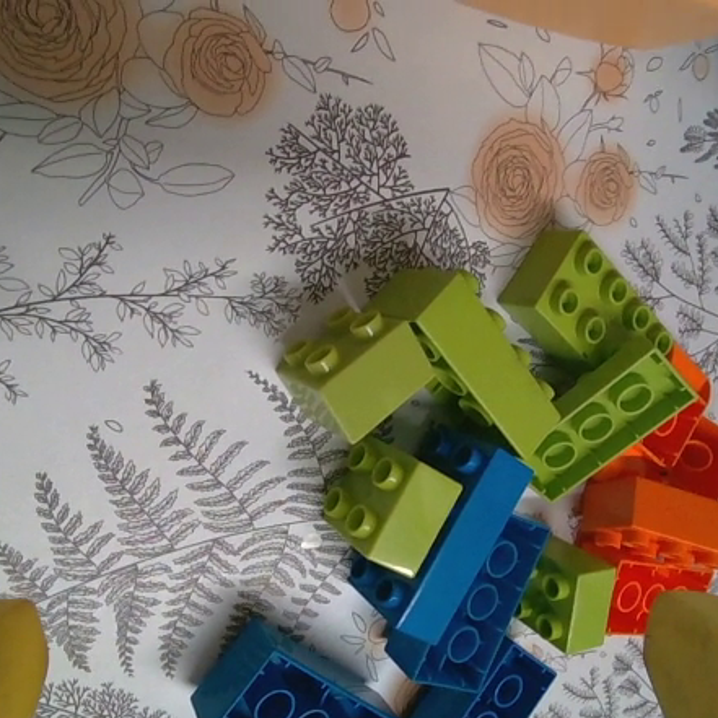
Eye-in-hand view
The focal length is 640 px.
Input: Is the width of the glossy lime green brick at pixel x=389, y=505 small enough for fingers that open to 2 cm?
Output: No
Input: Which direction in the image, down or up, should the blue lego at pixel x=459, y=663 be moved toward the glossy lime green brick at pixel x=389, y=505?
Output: up
